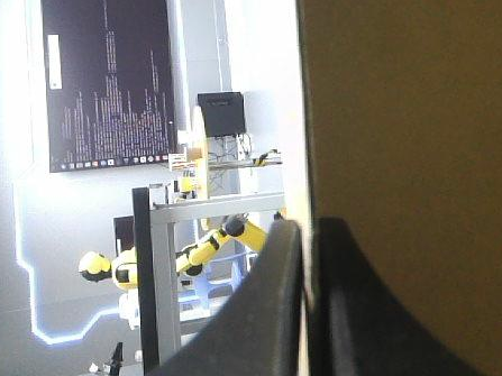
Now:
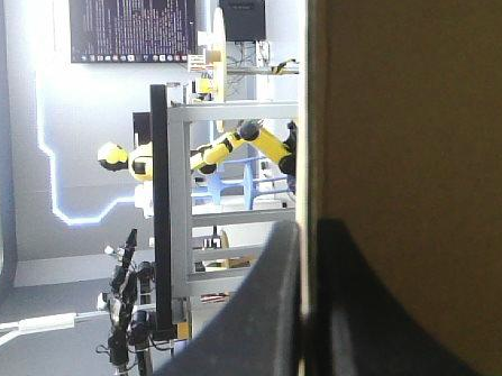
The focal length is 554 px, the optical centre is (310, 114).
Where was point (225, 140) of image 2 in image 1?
[210, 238]
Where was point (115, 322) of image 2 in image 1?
out of view
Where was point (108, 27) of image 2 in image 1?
[87, 134]
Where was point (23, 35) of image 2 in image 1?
[0, 149]
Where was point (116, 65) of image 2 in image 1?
[96, 171]
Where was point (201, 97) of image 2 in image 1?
[184, 195]
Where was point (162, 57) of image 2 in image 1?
[142, 159]
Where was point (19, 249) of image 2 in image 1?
out of view
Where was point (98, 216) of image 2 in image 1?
[80, 332]
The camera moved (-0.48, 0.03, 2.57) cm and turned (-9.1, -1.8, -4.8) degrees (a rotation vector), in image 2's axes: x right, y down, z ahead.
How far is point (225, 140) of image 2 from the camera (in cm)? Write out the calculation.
Same point in image 1: (210, 238)
Lens distortion: small
Without the rotation = (210, 238) rotated by (9.1, 1.8, 4.8) degrees = (224, 140)
Parallax in x = 224 - 225 = -1 px, too small to triangulate
Depth ≈ 356.2 cm
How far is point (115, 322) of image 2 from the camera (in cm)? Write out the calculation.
Same point in image 1: out of view, so can't triangulate
Depth ≈ 198.0 cm
